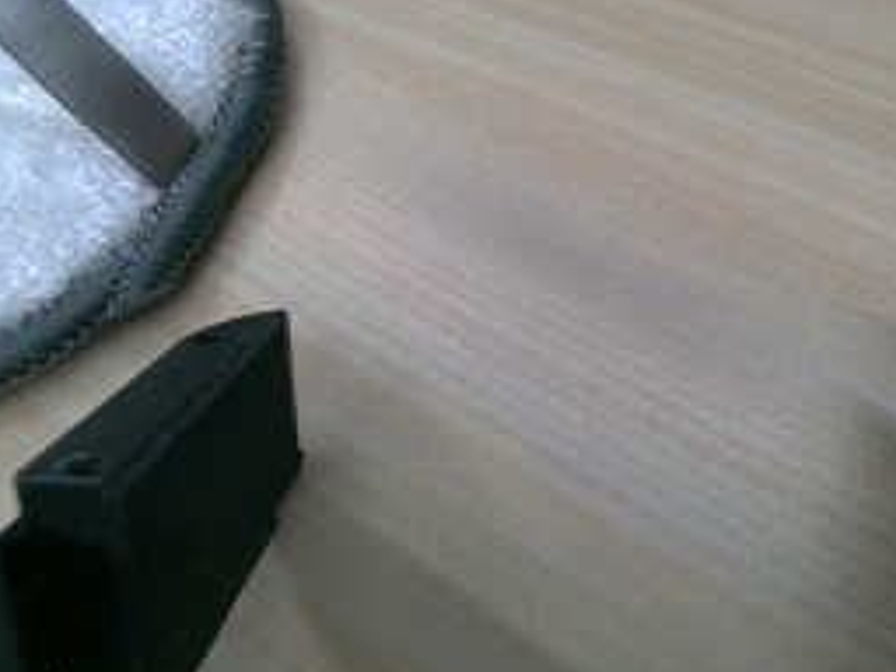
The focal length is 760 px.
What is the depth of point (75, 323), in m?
0.105
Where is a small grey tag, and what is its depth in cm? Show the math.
Pixel: (8, 1)
Endpoints: (57, 96), (106, 47)
Size in pixels = √((106 − 57)² + (96 − 47)²) = 69 px
True size ≈ 1.0 cm
Depth = focal length × true size / size in pixels = 760 × 1.0 / 69 = 11.0 cm
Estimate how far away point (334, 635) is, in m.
0.093
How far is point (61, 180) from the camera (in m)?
0.111
